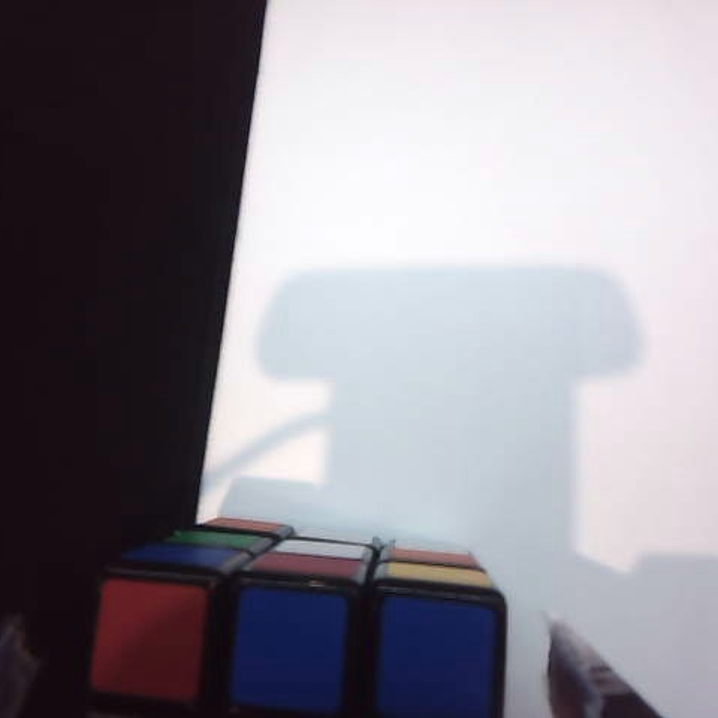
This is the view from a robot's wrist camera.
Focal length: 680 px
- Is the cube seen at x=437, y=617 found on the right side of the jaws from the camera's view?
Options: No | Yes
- Yes
